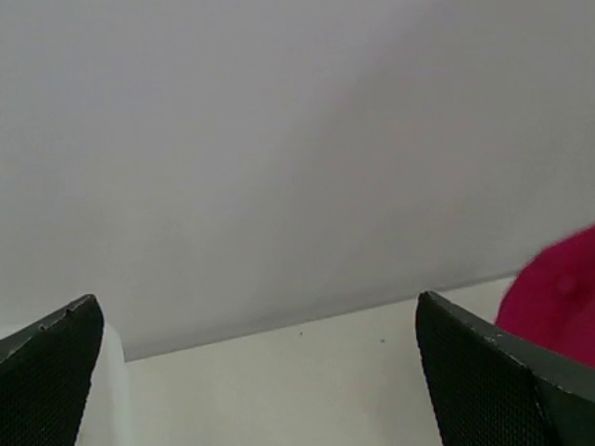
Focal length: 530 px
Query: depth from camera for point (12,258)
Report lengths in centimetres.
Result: 41.7 centimetres
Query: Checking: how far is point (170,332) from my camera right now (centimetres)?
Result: 54.4 centimetres
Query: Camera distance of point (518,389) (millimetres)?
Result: 94 millimetres
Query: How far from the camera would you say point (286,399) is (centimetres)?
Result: 51.4 centimetres
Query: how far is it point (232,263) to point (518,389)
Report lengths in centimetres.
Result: 43.9 centimetres
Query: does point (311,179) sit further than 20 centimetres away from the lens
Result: Yes
